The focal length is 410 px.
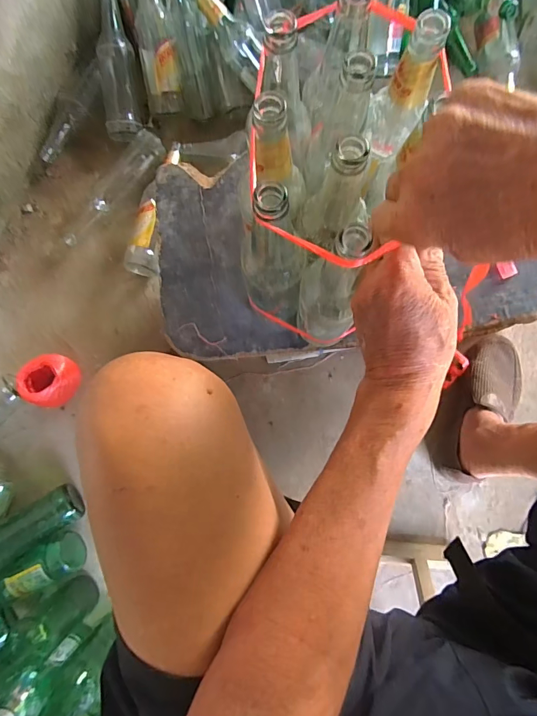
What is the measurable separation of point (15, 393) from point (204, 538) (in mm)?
673

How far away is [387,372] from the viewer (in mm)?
316

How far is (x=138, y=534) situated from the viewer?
0.239m

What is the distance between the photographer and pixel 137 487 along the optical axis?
0.235m

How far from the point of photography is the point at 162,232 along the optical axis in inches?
23.08

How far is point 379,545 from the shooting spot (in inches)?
10.78

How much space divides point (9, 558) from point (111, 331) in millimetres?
448

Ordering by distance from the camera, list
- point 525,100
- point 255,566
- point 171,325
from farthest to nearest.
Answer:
point 171,325 → point 255,566 → point 525,100

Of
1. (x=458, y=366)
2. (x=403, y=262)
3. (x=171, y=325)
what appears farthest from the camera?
(x=458, y=366)

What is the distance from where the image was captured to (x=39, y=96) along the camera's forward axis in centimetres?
81.7

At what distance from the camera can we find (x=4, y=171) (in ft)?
2.639

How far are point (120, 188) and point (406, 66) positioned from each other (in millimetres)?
651

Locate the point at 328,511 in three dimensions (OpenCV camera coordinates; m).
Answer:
(0.040, 0.103, 0.275)

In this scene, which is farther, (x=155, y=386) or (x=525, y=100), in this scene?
(x=155, y=386)

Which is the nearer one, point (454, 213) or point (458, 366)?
point (454, 213)

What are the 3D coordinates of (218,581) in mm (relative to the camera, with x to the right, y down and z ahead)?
(-32, 142, 260)

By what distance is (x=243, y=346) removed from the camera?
1.821 feet

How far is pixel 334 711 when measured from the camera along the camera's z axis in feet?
0.790

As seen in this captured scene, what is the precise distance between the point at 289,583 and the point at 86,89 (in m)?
1.087

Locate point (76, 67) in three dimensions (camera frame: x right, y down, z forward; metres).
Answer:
(-0.409, -0.621, 0.872)

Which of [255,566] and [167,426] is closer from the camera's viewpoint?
[167,426]

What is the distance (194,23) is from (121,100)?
0.665 ft

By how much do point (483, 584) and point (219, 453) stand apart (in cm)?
30.2
